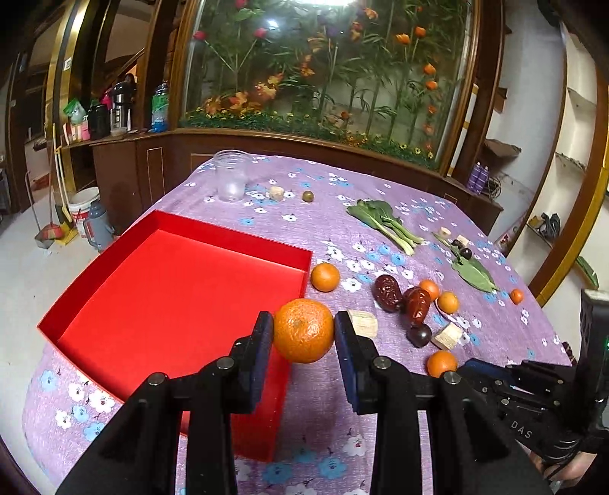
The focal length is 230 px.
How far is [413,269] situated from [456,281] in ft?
0.328

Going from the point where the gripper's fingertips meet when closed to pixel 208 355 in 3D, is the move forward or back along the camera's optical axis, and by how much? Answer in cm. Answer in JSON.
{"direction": "forward", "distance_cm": 5.1}

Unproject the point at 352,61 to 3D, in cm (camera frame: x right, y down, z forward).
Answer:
(28.5, -113.2, 98.8)

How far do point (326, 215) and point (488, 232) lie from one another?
174.9cm

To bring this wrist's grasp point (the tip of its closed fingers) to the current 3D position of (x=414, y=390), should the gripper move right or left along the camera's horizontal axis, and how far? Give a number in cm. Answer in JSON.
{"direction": "right", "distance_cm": 3.6}

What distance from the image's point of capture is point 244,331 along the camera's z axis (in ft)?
0.698

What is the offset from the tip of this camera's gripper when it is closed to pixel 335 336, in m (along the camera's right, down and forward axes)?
(0.016, 0.004, -0.021)

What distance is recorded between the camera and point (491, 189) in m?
1.305

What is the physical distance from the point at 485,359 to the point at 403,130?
1.482 m

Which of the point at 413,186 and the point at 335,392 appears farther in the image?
the point at 413,186

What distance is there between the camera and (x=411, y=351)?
0.227 metres

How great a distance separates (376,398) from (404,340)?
0.661 feet

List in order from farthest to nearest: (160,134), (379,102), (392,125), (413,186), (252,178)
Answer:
(413,186)
(392,125)
(379,102)
(160,134)
(252,178)

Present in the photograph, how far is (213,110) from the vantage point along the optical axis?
112.8 centimetres

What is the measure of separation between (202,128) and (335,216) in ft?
3.871

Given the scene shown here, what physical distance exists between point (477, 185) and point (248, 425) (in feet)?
5.888

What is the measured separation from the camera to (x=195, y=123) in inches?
45.30

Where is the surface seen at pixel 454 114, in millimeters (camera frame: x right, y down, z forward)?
(1017, -963, 1116)

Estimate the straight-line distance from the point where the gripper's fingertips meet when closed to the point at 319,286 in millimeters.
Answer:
143

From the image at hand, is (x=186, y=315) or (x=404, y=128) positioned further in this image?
(x=404, y=128)

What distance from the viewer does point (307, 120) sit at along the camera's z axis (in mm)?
1228

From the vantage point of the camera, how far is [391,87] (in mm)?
1092

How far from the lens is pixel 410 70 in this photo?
997 millimetres

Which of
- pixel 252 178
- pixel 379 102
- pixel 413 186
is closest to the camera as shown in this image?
pixel 252 178

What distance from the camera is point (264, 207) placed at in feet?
1.398

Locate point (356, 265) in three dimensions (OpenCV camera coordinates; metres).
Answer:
(0.077, 0.013, 0.334)

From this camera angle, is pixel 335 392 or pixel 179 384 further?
pixel 335 392
